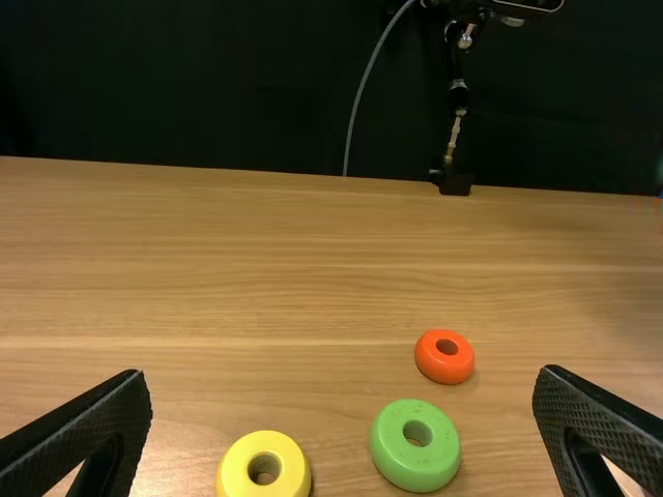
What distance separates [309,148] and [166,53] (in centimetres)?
24.5

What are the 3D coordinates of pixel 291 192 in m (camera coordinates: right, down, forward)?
(-0.059, -0.074, 0.552)

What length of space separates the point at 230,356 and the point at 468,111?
0.496 meters

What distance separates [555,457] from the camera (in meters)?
0.074

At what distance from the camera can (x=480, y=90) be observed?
26.44 inches

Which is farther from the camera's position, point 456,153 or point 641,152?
point 641,152

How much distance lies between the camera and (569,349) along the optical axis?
0.336 meters

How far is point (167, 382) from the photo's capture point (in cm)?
26.5

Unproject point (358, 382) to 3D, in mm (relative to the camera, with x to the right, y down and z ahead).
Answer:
(17, 95, 283)

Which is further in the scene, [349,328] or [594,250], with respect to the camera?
[594,250]

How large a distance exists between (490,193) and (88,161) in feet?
2.057

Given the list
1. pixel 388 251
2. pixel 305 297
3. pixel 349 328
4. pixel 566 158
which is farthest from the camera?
pixel 566 158

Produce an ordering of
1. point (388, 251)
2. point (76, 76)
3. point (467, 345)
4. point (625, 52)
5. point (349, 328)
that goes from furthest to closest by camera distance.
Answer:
1. point (625, 52)
2. point (76, 76)
3. point (388, 251)
4. point (349, 328)
5. point (467, 345)

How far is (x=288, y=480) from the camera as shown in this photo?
0.199 m

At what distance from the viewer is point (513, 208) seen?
58.9 cm

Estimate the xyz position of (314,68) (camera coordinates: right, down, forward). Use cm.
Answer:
(-3.1, -26.5, 60.1)

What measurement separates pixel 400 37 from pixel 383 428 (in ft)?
1.886

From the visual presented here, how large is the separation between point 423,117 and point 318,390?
535 mm

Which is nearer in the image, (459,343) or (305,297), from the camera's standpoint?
(459,343)

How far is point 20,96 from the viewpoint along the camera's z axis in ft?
1.862

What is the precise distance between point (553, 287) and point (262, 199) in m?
0.351

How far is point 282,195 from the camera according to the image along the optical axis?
538 millimetres

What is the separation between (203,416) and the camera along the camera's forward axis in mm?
247
